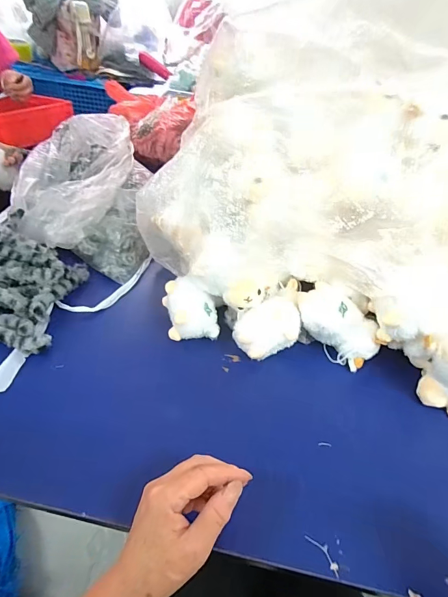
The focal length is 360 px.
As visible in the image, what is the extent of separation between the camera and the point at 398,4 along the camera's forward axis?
541mm

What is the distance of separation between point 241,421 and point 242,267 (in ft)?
0.596

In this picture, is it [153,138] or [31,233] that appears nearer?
[31,233]

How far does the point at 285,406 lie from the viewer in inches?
16.85

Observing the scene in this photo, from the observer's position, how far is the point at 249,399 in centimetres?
43.5

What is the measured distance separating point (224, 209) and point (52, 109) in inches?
40.62

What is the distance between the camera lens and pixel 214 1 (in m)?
1.628

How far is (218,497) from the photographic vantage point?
0.922 ft

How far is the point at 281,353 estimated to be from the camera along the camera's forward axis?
478mm

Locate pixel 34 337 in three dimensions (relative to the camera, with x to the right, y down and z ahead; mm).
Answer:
(-231, 49, 443)

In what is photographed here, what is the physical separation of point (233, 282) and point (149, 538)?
28.2 cm

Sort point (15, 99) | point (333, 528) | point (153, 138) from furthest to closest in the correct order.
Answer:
point (15, 99) > point (153, 138) > point (333, 528)

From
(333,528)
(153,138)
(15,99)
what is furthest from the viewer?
(15,99)

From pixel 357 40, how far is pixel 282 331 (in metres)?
0.454

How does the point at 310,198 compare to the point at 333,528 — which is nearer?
the point at 333,528

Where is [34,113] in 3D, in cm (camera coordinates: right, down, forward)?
(-55.5, -54.1, 109.7)

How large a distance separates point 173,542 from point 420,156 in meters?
0.427

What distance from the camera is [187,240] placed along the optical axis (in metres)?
0.465

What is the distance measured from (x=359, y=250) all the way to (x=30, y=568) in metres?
0.801

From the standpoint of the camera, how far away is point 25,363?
0.433m

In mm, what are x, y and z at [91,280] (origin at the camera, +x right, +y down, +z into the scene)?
(-200, -26, 554)

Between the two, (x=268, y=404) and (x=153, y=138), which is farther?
(x=153, y=138)

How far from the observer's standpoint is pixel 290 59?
49.5 centimetres
